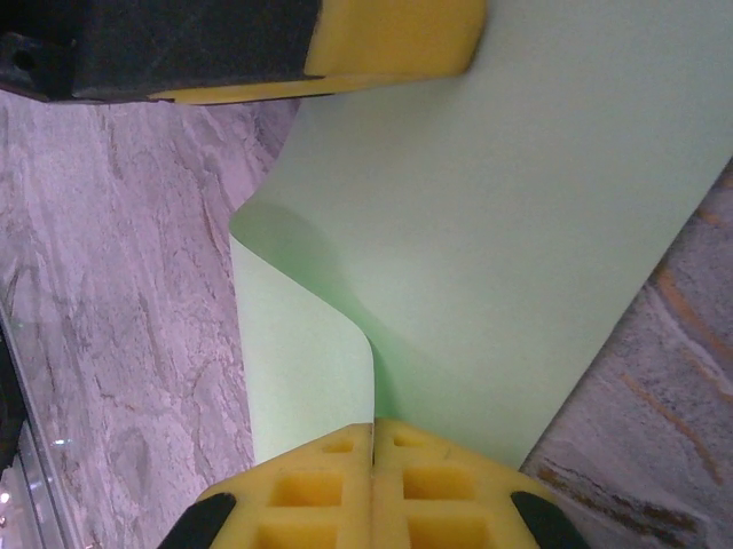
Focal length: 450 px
Distance of the paper at 514,229 from the lens in mm? Answer in JSON.
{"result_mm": 84}
Distance of the spot at pixel 26,500 from the lens in mm? Answer in JSON.
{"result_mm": 281}
Distance of the spot at pixel 517,275 from the lens in mm? Answer in JSON.
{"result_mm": 84}
Distance of the spot at pixel 663,352 from the lens in mm? Answer in JSON.
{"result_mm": 68}
Distance of the spot at pixel 135,344 from the lens in mm? Answer in JSON.
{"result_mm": 189}
Distance of the spot at pixel 537,46 from the lens in mm? Answer in JSON.
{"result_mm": 83}
